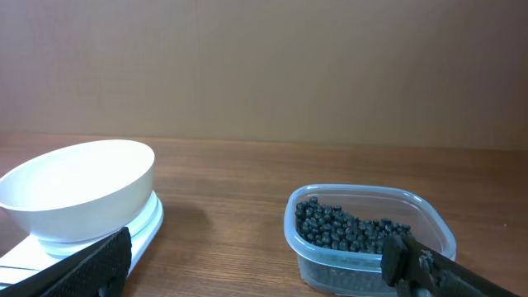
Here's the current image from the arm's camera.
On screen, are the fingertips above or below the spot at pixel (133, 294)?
above
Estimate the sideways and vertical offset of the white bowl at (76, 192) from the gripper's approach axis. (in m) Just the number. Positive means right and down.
[-0.26, 0.14]
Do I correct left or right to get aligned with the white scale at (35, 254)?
left
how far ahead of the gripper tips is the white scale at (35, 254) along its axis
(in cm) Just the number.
15
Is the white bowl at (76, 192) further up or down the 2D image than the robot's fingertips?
up
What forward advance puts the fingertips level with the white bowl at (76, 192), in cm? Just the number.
24
